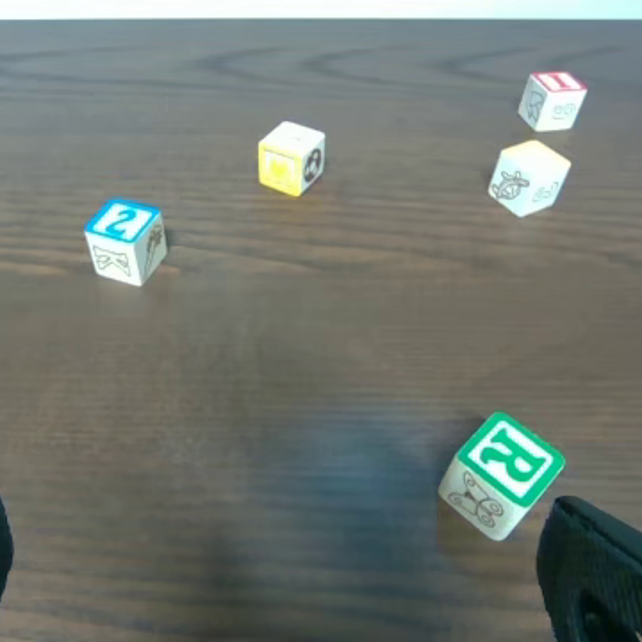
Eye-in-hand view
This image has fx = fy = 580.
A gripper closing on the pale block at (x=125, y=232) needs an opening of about 0.04 metres.
